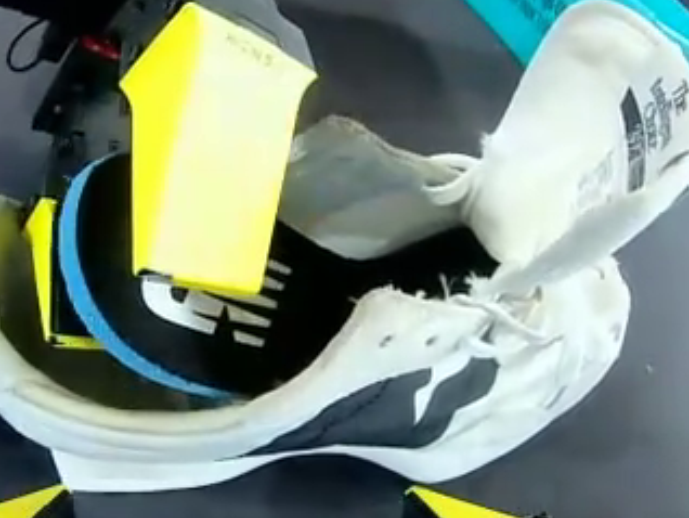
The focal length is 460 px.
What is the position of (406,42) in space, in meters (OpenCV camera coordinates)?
(0.065, -0.198, 0.384)

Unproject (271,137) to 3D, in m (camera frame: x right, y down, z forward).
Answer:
(-0.011, -0.020, 0.073)

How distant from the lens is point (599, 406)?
0.746ft

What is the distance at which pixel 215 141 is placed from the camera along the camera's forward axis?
0.067m

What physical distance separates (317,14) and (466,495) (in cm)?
39.8

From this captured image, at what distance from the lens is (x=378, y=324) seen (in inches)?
4.14

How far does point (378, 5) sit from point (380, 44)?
88mm

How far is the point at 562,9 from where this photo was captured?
0.338 m

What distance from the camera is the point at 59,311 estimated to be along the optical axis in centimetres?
10.4

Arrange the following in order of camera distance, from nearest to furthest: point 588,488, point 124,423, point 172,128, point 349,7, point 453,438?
point 172,128 < point 124,423 < point 453,438 < point 588,488 < point 349,7

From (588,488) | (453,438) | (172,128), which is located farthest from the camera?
(588,488)

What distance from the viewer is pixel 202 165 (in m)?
0.066

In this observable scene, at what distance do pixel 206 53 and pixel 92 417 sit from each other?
0.089 meters

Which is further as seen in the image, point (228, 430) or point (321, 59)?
point (321, 59)

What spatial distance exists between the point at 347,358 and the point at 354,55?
12.37 inches

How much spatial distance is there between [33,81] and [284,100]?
331 mm

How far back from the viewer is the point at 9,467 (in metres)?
0.144

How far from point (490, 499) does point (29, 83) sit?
415 mm

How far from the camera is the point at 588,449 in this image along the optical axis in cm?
21.2

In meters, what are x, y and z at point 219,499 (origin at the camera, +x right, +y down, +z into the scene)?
(-0.048, 0.098, 0.162)

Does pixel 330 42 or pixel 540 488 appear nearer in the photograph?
pixel 540 488

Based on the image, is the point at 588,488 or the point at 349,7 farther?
the point at 349,7

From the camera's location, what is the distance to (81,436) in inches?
3.76
